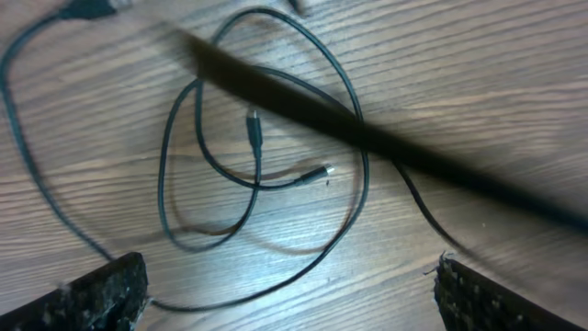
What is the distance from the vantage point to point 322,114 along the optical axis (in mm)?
260

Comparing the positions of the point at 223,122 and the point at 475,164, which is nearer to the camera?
the point at 223,122

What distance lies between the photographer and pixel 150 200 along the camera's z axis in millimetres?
259

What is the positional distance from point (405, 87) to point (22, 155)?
0.321 m

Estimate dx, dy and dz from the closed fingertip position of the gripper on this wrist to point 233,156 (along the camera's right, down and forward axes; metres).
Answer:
(-0.052, -0.042, 0.164)

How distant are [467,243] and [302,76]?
251mm

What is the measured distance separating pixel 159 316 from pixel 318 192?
0.199 m

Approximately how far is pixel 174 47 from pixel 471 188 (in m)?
0.306

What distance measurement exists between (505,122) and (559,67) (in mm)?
69

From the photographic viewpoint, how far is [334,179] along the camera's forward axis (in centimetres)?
27.9

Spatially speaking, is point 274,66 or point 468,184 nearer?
point 274,66

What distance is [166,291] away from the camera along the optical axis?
286mm

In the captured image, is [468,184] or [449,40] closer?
[449,40]

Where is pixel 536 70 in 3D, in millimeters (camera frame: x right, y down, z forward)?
(227, -90, 278)

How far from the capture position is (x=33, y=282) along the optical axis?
10.40 inches

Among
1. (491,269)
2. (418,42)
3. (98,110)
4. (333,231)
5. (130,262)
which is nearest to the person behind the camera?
(130,262)

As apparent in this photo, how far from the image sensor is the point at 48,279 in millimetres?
265

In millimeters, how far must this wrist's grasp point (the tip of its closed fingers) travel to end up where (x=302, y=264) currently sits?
214

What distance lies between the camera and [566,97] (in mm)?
291

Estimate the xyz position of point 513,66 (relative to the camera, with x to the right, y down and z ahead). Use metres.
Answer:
(0.202, -0.092, 0.274)

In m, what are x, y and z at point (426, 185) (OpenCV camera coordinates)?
(0.130, 0.019, 0.295)

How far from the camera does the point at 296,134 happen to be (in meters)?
0.262

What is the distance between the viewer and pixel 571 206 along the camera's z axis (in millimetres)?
330

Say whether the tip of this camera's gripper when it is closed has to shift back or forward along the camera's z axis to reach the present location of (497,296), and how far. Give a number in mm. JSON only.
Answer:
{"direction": "back", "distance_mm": 27}

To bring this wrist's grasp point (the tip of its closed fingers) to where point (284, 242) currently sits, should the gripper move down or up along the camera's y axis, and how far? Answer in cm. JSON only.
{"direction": "down", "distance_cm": 4.0}

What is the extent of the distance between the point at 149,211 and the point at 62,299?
0.212 m

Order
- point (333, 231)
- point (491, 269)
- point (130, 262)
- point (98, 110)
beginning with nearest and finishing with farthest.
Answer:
point (130, 262) → point (98, 110) → point (333, 231) → point (491, 269)
